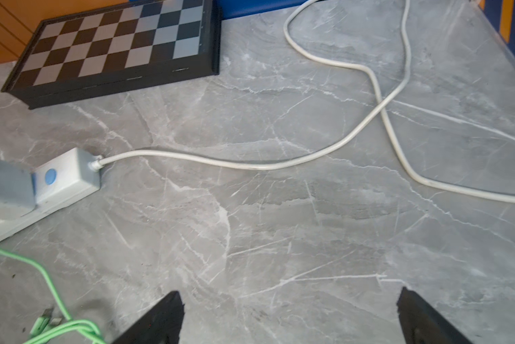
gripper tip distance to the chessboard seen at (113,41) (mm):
446
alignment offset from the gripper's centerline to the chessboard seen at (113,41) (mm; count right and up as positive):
-277, 100
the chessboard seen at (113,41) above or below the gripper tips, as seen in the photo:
above
